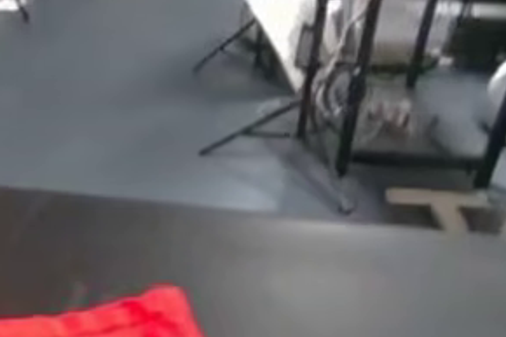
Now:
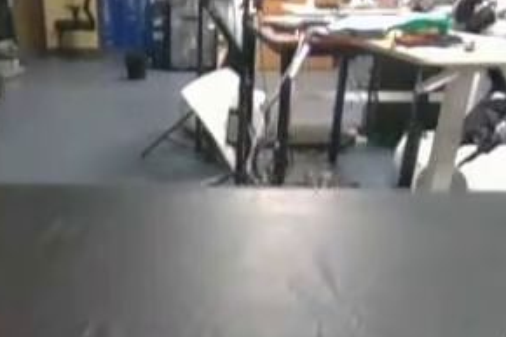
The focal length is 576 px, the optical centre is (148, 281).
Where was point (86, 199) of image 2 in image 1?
[130, 237]
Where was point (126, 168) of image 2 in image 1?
[176, 84]
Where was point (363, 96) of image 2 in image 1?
[454, 8]
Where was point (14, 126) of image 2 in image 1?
[55, 29]
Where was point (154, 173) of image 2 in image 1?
[207, 91]
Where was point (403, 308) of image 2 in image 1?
out of view
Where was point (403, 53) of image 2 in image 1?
out of view
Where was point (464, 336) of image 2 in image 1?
out of view
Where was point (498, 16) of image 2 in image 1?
out of view
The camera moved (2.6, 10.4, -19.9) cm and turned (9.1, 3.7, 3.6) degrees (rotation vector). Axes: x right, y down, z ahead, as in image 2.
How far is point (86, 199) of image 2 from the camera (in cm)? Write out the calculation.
Match in image 1: (130, 237)
Lens distortion: small
With the camera's turn undone = (130, 237) rotated by (-9.1, -3.7, -3.6) degrees = (93, 331)
Shift in y = 331 − 199 = 132 px
Pixels from centre = 331 − 281 = 50 px
Depth = (focal length × move down − pixels from centre × move ahead) ÷ shift = (576 × 10.4 − 50 × (-19.9)) ÷ 132 = (5990.4 − (-995)) ÷ 132 = 6985.4 ÷ 132 = 52.9 cm
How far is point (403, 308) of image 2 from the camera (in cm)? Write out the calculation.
Match in image 1: out of view, so can't triangulate
Estimated depth ≈ 36.0 cm
